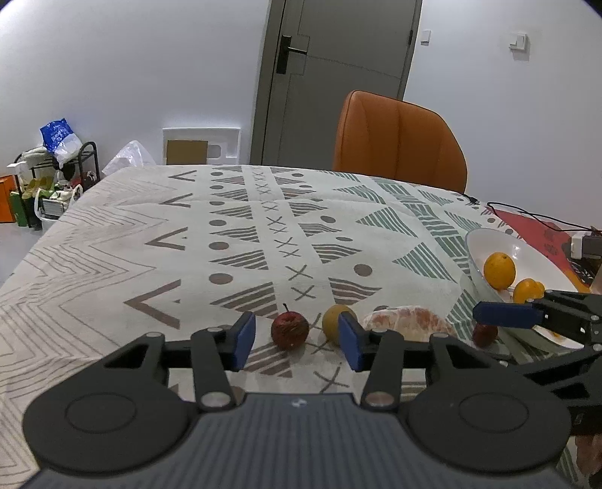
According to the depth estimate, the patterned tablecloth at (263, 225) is 0.3 metres from the camera.
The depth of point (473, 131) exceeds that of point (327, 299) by 0.8 metres.
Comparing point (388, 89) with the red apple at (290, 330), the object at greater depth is point (388, 89).
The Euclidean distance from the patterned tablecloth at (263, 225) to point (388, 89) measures 1.6 metres.
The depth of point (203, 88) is 1.3 metres.
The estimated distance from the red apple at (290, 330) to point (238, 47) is 1.6 metres.
